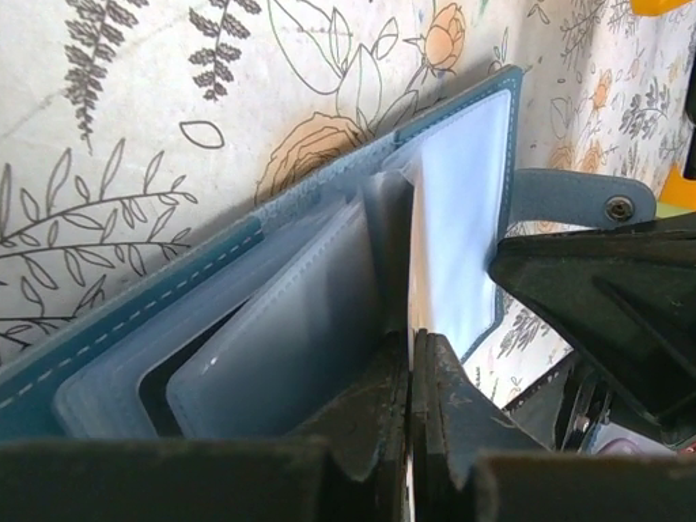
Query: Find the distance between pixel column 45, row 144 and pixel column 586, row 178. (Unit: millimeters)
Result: 170
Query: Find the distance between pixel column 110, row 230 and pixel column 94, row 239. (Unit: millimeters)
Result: 3
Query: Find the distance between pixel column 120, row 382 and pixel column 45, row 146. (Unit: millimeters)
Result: 35
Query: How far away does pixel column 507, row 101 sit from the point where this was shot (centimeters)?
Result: 17.3
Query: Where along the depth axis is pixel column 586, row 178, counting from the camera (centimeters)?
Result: 20.0
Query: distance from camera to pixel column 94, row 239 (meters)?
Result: 0.096
